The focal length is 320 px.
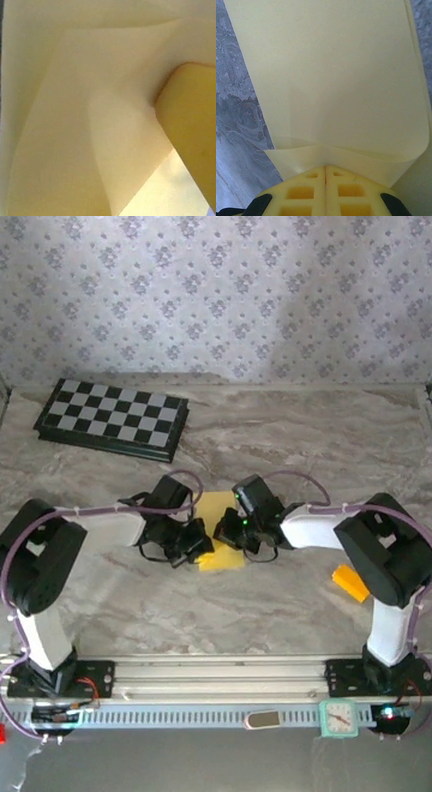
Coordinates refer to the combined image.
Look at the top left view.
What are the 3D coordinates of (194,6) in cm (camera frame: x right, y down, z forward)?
(2.0, -2.3, 7.5)

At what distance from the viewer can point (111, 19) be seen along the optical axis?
0.206ft

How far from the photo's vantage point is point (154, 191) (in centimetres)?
10.6

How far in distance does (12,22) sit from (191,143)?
0.046 meters

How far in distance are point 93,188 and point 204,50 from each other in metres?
0.047

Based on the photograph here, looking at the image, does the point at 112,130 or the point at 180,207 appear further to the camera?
the point at 180,207

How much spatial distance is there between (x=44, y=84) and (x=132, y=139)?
33mm

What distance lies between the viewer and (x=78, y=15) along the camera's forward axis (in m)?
0.058

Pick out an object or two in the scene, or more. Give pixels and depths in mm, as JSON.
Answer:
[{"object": "paper", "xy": [67, 131], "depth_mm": 69}]

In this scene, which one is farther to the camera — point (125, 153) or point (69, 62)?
point (125, 153)

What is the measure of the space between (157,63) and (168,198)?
0.060 meters

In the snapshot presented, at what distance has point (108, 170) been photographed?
0.084 meters

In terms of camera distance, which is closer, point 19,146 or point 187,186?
point 19,146

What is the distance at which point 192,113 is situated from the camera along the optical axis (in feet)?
0.244

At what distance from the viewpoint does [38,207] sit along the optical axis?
7.5 cm

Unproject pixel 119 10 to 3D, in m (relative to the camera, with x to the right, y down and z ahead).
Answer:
(0.002, -0.019, 0.063)

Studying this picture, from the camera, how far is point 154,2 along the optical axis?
0.220 feet

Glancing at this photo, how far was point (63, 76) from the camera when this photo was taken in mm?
62
